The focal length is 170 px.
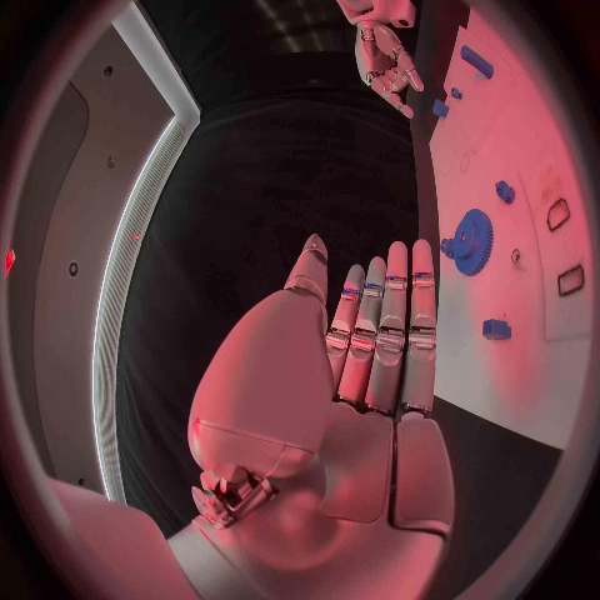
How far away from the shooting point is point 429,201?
0.769 ft

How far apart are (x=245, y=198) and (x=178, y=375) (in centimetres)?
68.8

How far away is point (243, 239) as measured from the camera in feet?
2.093

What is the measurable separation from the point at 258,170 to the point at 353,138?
46.9 cm

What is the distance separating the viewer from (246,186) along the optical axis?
684 millimetres

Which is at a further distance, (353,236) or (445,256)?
(353,236)

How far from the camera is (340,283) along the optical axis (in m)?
0.559

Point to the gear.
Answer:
(470,240)

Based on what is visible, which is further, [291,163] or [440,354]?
[291,163]

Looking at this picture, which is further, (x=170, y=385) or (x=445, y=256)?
(x=170, y=385)

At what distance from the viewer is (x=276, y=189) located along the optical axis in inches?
25.74

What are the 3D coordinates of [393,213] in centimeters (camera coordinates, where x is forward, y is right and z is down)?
(56.3, 34.5, -27.0)

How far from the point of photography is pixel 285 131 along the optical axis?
71.4 cm

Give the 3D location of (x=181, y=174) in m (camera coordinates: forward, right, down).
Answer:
(0.814, -0.786, -0.658)

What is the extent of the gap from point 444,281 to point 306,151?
0.734m

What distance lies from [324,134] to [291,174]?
0.860ft

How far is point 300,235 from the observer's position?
1.981 ft

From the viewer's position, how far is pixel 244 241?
63.5 centimetres
